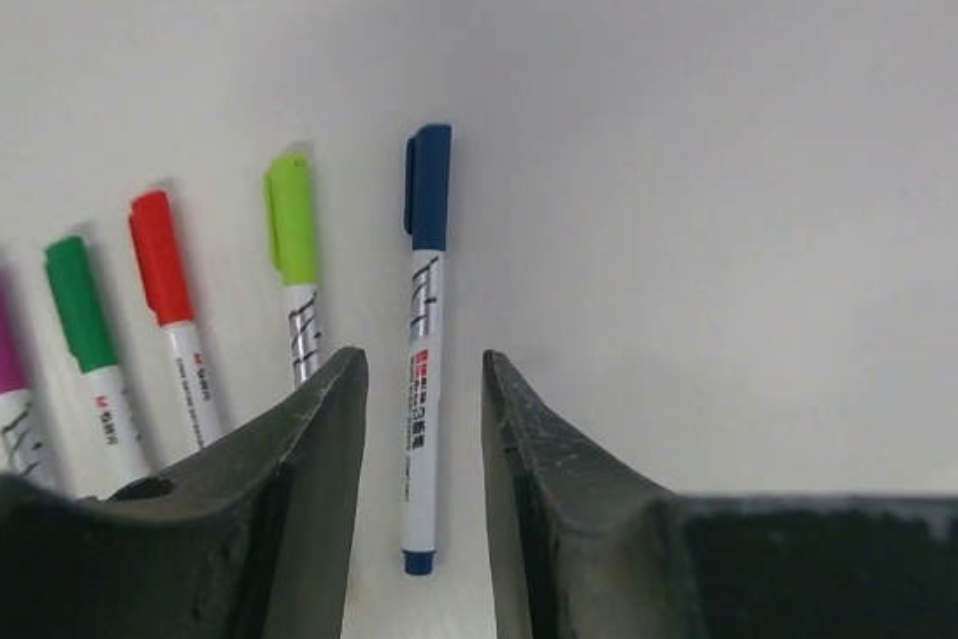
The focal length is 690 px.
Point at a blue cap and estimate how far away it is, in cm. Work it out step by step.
Pixel: (428, 148)
Opposite edges: (425, 248), (428, 125)
Size in pixels = √((428 − 425)² + (248 − 125)²) = 123 px
Physical size ≈ 4.0 cm
Depth = focal length × physical size ÷ size in pixels = 690 × 4.0 ÷ 123 = 22.4 cm
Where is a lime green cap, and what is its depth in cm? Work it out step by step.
Pixel: (292, 239)
Opposite edges: (285, 153), (296, 283)
Size in pixels = √((296 − 285)² + (283 − 153)²) = 130 px
Physical size ≈ 4.1 cm
Depth = focal length × physical size ÷ size in pixels = 690 × 4.1 ÷ 130 = 21.8 cm
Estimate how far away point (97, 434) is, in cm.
21.0
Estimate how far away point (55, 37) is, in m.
0.23
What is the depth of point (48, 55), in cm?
22.5
